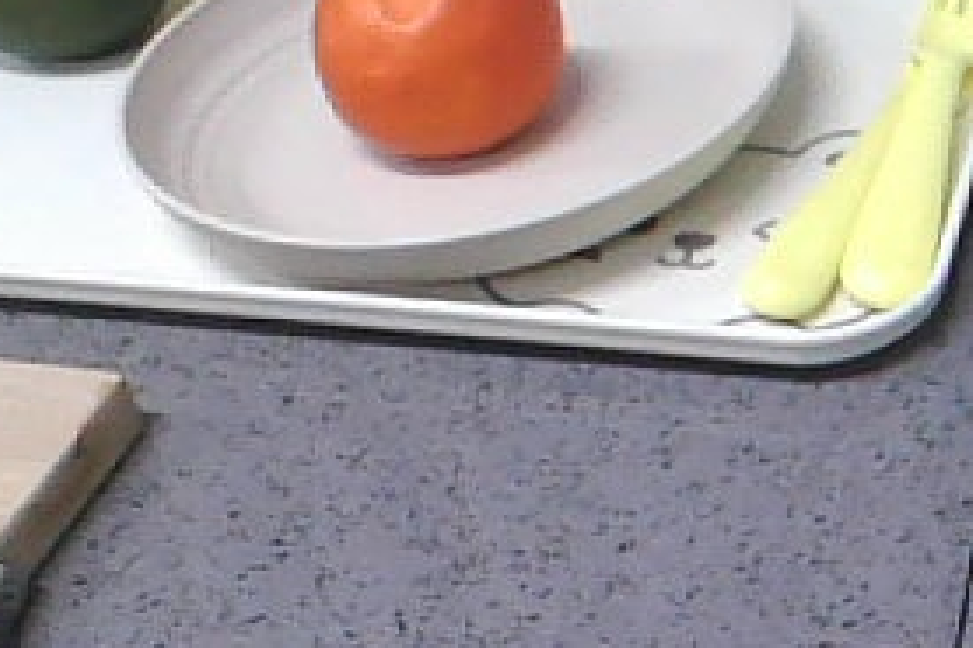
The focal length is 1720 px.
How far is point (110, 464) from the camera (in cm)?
42.8
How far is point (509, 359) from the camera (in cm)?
44.6
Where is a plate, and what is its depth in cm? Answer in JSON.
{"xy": [677, 1], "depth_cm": 56.1}
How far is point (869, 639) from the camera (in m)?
0.357
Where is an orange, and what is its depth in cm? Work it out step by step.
Location: (435, 12)
Edge pixels: (316, 36), (561, 36)
Size in the image = 561 - 316 = 245 px
Actual size ≈ 6.8 cm
Distance = focal length * actual size / size in the image = 1720 * 6.8 / 245 = 47.7 cm
